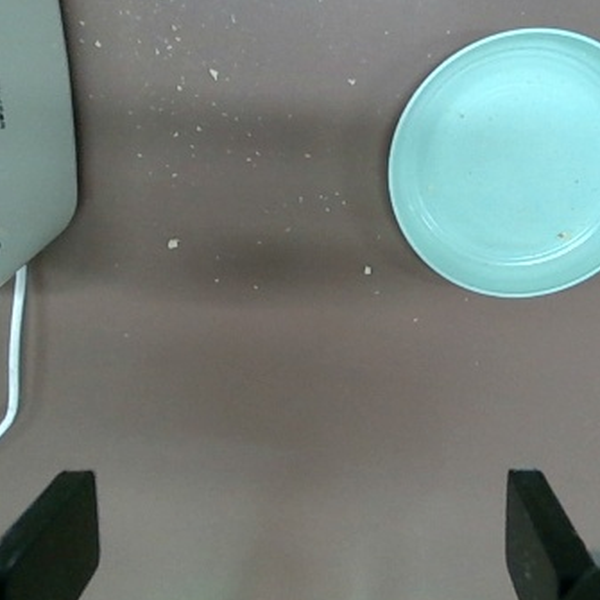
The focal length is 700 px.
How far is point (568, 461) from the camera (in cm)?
61.0
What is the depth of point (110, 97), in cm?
49.9
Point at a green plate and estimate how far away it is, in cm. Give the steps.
Position in the image: (527, 151)
Endpoints: (526, 29), (526, 296)
Size in the image = 296 - 29 = 267 px
Real size ≈ 20.0 cm
Depth = focal length * real size / size in the image = 700 * 20.0 / 267 = 52.4 cm
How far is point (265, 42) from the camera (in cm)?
48.9
